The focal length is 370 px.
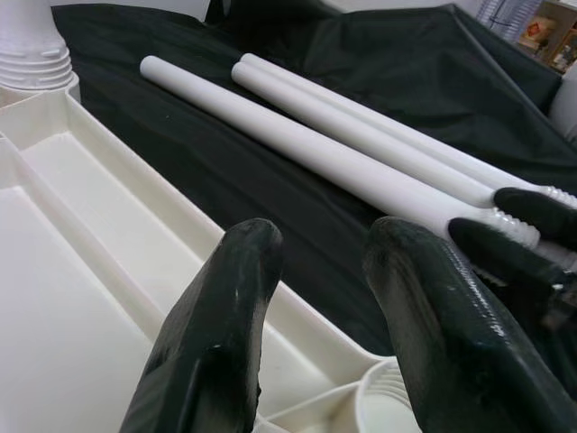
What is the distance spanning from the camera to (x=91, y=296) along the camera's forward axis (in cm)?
21.9

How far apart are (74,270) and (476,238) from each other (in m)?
0.27

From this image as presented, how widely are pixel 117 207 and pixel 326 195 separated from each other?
20.7cm

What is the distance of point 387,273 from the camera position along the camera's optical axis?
0.09 metres

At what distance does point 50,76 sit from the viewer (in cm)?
29.9

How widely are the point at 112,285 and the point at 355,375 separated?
0.504 feet

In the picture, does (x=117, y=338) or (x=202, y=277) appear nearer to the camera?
(x=202, y=277)

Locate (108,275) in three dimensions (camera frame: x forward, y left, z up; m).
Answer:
(0.226, 0.114, -0.037)

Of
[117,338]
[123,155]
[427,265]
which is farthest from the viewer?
[123,155]

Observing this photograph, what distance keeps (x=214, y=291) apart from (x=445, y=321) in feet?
0.13

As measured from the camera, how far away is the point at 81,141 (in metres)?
0.31

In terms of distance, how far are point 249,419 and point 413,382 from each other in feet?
0.11

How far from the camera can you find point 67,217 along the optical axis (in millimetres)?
251

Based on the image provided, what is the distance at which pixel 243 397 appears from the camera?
2.60 inches

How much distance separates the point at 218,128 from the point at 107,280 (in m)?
0.26

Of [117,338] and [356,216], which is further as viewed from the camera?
[356,216]

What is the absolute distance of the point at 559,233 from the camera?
0.24m

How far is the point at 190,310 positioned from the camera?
0.210 ft

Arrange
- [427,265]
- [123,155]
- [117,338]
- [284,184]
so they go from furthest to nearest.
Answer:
[284,184] → [123,155] → [117,338] → [427,265]

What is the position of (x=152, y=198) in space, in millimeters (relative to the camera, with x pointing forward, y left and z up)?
(272, 104, 14)

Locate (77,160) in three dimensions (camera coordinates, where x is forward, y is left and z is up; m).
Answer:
(0.301, 0.178, 0.047)

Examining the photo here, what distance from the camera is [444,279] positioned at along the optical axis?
0.07 metres

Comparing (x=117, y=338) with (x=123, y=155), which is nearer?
(x=117, y=338)
